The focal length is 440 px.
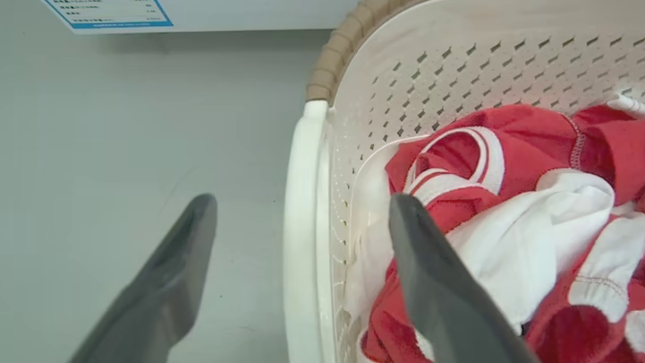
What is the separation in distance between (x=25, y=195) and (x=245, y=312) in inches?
7.22

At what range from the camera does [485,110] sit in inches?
9.89

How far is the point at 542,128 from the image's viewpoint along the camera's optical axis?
250mm

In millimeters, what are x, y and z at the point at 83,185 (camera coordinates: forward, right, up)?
(305, -173, -3)

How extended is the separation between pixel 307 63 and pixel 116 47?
0.490 ft

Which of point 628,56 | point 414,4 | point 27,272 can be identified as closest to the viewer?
point 414,4

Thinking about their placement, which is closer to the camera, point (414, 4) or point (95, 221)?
point (414, 4)

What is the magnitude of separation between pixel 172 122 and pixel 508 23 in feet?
0.75

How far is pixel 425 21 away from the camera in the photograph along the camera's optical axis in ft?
0.61

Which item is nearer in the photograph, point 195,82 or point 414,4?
point 414,4

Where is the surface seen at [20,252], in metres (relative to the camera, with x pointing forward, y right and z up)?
(0.292, -0.215, -0.050)

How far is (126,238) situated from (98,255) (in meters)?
0.02

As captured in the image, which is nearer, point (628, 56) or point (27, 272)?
point (628, 56)

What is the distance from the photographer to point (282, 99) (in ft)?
1.05

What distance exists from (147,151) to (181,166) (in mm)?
28

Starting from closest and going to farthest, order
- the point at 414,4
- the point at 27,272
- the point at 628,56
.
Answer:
the point at 414,4
the point at 628,56
the point at 27,272

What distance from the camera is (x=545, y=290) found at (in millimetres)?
189

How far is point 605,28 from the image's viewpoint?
217mm

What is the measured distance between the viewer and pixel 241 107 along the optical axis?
320 millimetres

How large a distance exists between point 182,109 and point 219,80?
36mm

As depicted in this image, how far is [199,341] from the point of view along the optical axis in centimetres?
28.2

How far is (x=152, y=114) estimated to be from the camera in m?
0.32

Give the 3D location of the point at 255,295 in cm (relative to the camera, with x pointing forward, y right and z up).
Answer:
(29.1, -4.5, -7.8)
